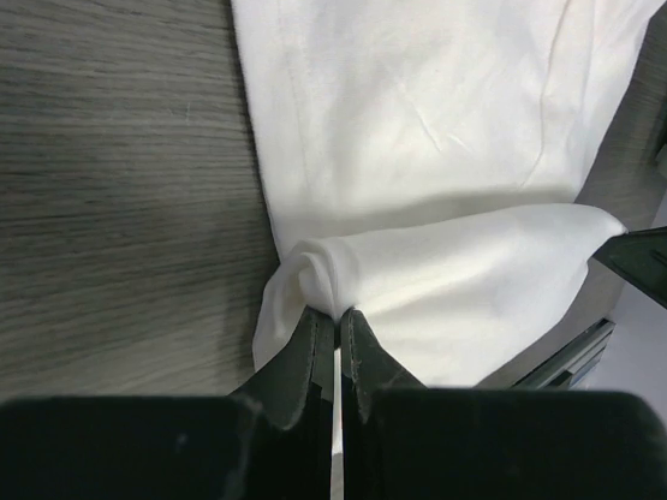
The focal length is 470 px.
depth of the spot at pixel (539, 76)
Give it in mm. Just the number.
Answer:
236
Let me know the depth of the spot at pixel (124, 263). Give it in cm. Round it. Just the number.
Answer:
13
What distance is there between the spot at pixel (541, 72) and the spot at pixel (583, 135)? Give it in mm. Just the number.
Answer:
80
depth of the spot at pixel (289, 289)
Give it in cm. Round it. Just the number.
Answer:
15
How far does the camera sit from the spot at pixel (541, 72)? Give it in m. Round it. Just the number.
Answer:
0.24
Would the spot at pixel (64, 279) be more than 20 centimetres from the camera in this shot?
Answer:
No.
